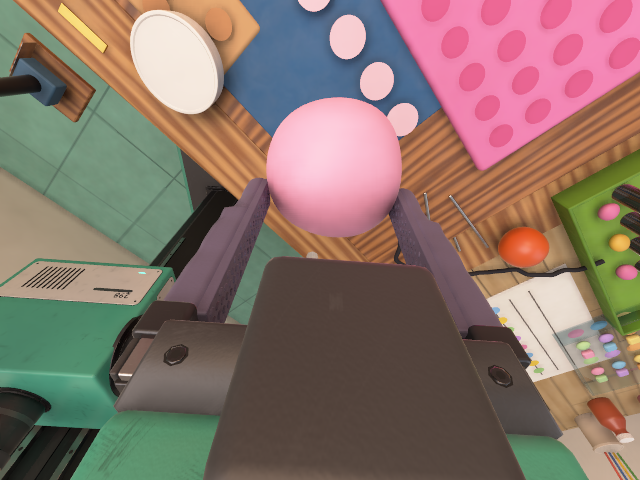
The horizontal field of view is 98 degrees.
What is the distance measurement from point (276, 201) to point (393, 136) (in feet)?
0.228

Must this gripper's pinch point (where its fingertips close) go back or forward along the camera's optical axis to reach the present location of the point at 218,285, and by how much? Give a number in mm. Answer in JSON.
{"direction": "back", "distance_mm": 78}

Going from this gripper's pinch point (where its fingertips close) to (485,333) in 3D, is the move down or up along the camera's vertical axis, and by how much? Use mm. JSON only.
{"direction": "down", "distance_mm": 52}

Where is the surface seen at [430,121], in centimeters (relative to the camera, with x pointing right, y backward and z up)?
(22.0, -55.1, 23.6)

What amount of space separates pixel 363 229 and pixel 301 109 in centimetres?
7.1

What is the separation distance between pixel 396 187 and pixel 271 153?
0.069 m

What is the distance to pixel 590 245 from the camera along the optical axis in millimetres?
707

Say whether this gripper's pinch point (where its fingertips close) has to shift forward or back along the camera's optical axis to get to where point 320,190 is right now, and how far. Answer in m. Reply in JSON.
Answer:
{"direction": "back", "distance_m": 0.032}

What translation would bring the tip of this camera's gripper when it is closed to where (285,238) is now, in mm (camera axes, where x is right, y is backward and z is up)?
(-98, -567, -22)

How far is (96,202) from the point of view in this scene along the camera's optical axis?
1.536 m

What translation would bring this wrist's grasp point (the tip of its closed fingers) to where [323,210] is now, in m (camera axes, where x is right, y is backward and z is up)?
(-0.005, 0.026, -0.011)

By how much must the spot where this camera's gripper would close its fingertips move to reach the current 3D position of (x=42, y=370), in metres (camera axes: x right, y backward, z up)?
(-0.348, -0.175, -0.187)

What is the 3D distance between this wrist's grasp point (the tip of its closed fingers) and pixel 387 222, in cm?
54.4

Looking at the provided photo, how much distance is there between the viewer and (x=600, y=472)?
159.5 centimetres

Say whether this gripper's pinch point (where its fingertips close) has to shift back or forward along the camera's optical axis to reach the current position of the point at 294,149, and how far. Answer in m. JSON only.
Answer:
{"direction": "back", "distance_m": 0.032}

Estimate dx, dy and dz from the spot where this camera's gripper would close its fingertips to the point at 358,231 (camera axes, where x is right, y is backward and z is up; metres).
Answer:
(0.016, 0.009, -0.021)

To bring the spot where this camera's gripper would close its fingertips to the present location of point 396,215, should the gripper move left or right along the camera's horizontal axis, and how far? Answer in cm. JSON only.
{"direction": "right", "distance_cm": 3.6}

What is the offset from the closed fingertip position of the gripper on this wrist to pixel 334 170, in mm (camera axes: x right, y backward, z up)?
(1, 36, 7)

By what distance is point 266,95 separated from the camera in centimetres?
52.9

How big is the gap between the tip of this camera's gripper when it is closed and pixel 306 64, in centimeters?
44.2
